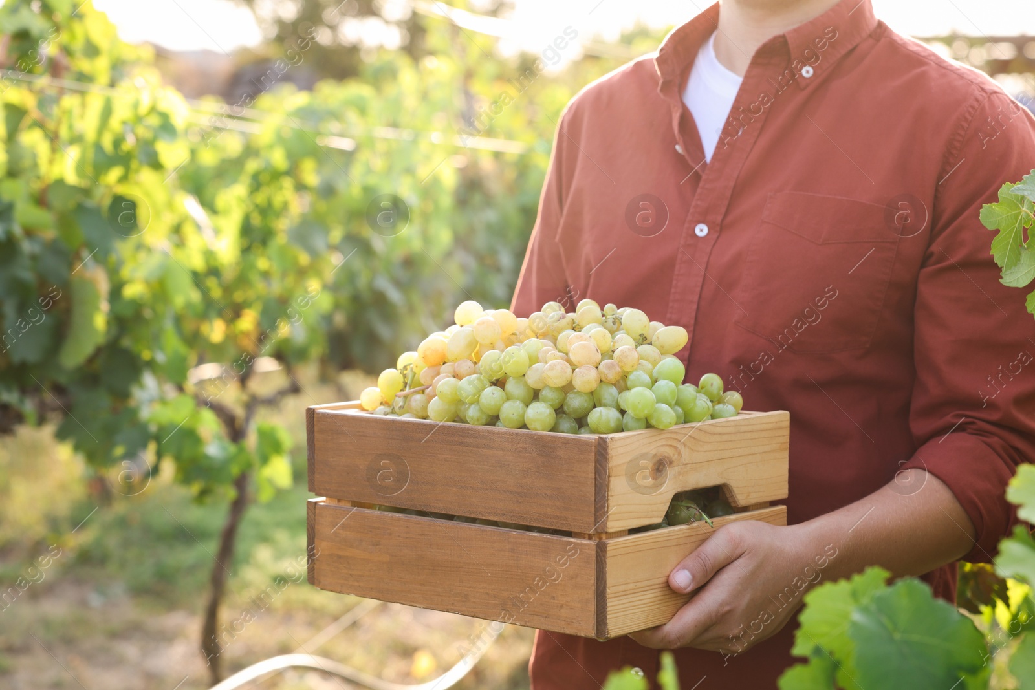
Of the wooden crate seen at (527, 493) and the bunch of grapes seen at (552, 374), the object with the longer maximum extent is the wooden crate.
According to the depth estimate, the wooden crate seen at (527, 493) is 104 cm from the camera.
